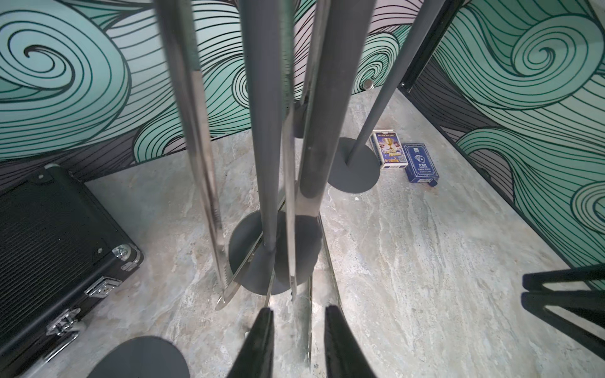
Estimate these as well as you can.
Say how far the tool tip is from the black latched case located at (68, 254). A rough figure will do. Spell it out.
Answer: thirty-seven centimetres
